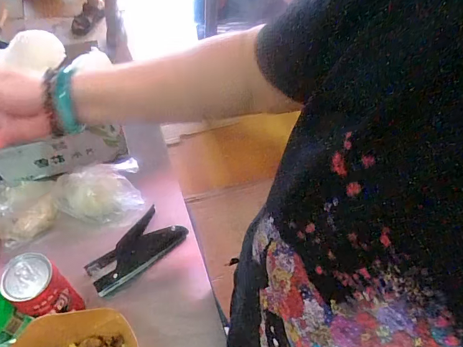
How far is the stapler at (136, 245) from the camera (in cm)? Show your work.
Opposite edges: (101, 297), (180, 225)
Actual span ≈ 16.0 cm
Span in the image = √((180 − 101)² + (297 − 225)²) = 107 px
Focal length ≈ 380 px
Distance = focal length × actual span ÷ span in the image = 380 × 16.0 ÷ 107 = 56.8 cm
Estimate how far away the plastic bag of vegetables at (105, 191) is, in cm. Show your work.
Opposite edges: (55, 195), (142, 195)
Actual span ≈ 14.1 cm
Span in the image = 142 − 55 = 87 px
Distance = focal length × actual span ÷ span in the image = 380 × 14.1 ÷ 87 = 61.6 cm
